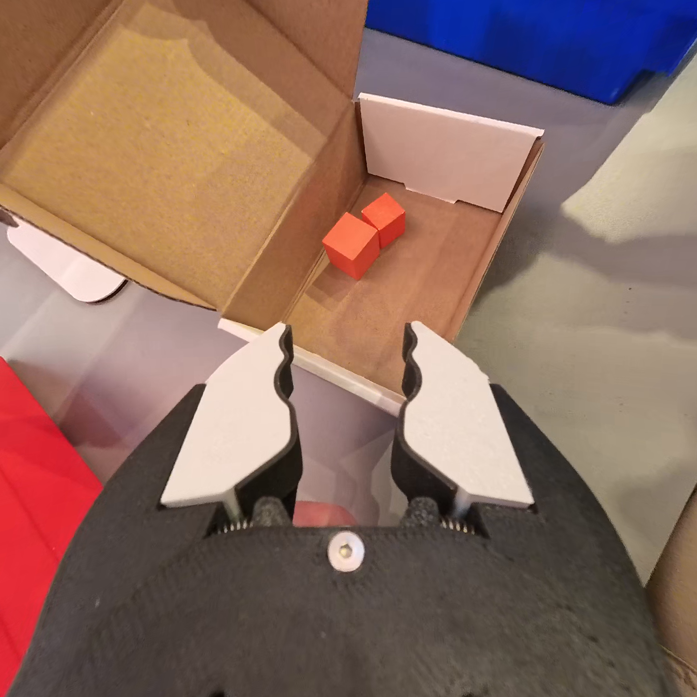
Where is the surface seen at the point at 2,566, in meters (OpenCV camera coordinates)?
(-0.136, 0.086, 0.115)

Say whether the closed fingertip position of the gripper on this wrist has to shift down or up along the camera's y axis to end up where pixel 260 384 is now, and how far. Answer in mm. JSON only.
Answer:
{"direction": "down", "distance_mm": 22}

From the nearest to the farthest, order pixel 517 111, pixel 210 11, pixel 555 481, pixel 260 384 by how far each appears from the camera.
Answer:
pixel 555 481 → pixel 260 384 → pixel 210 11 → pixel 517 111

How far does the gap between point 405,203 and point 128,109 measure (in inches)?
6.27

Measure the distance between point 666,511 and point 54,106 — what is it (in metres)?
0.325

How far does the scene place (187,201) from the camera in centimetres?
14.2

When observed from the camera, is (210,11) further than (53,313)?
No

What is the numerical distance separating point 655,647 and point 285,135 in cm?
21.1

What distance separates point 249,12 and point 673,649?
15.00 inches

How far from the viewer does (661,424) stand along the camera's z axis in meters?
0.147

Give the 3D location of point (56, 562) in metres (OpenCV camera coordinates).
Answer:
(-0.130, 0.095, 0.130)

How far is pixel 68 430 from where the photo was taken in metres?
0.210

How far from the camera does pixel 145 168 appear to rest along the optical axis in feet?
0.444

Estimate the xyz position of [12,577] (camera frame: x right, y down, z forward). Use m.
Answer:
(-0.131, 0.089, 0.114)

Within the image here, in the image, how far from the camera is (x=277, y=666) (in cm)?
3.8

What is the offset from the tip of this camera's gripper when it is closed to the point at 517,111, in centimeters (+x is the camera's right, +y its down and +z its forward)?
(12.4, -16.4, 7.2)

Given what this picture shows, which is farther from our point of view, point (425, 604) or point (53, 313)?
point (53, 313)

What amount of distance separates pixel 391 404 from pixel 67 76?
193 mm

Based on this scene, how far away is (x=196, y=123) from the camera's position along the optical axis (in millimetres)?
142

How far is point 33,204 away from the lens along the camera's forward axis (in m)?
0.121

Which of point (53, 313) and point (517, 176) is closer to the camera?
point (517, 176)

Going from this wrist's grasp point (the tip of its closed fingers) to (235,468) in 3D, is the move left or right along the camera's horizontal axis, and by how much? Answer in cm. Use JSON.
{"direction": "left", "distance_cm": 2.6}

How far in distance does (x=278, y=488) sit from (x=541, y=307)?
0.177 metres

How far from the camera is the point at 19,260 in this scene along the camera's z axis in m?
0.269

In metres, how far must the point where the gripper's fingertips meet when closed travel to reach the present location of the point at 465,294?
0.078

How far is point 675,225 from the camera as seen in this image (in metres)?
0.172

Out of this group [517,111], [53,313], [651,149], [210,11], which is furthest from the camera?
[53,313]
